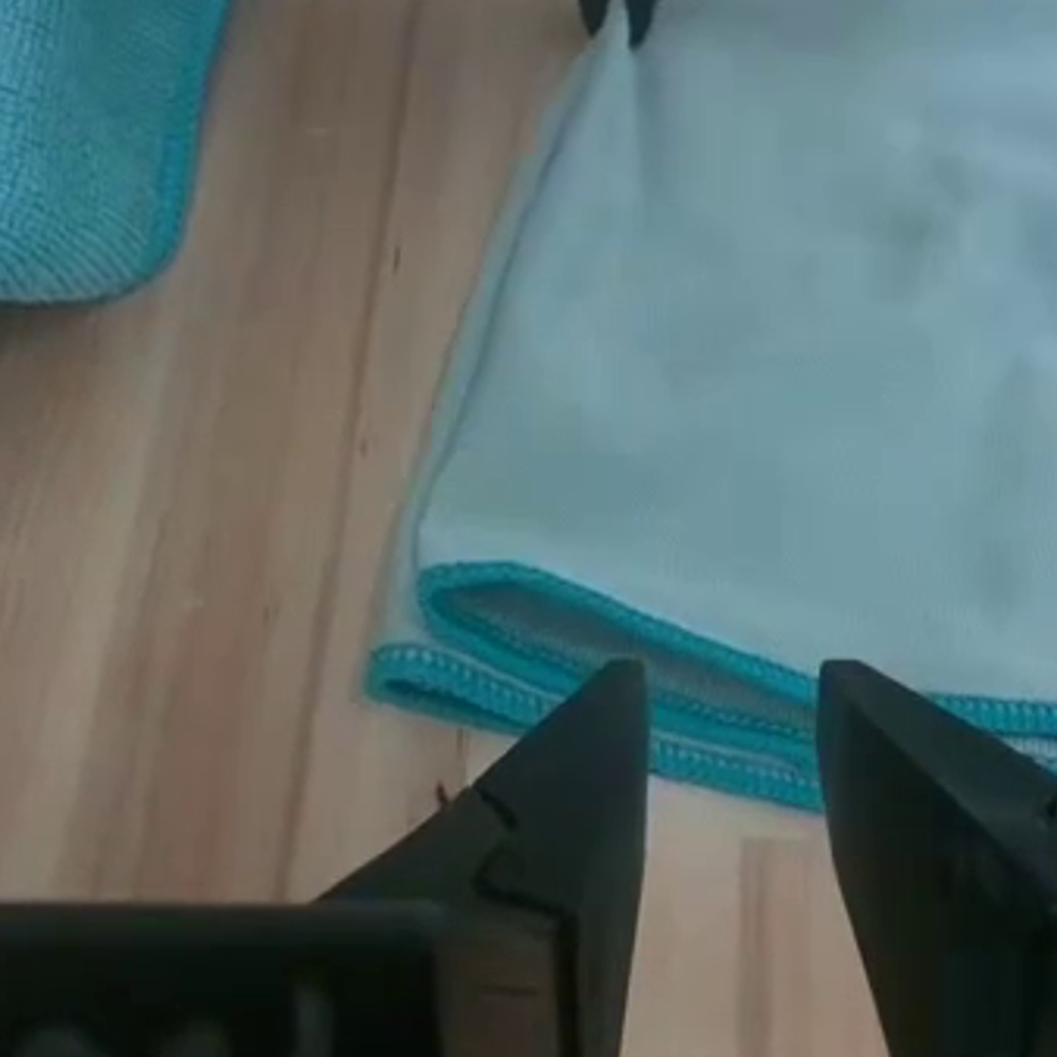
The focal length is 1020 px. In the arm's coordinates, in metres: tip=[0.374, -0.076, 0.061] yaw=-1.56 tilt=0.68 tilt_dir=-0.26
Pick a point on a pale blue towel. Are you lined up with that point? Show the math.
Pale blue towel: at (914, 361)
Spot straight below the gripper: (604, 747)
Offset right in the image ≈ 0.064 m
Offset up in the image ≈ 0.080 m
Image right, in the arm's axes = (cos(yaw), sin(yaw)) = (cos(-1.56), sin(-1.56)) = (0.011, -1.000)
Image up, in the arm's axes = (-sin(yaw), cos(yaw)) = (1.000, 0.011)
Move = offset right × image right + offset up × image up = 0.064 × (0.011, -1.000) + 0.080 × (1.000, 0.011) = (0.081, -0.063) m
Goal = tip + move = (0.374, -0.076) + (0.081, -0.063) = (0.455, -0.139) m
Length of the move = √(0.081² + (-0.063)²) = 0.103 m
Lined up (within 0.02 m)? 0.103 ≥ 0.02, so no
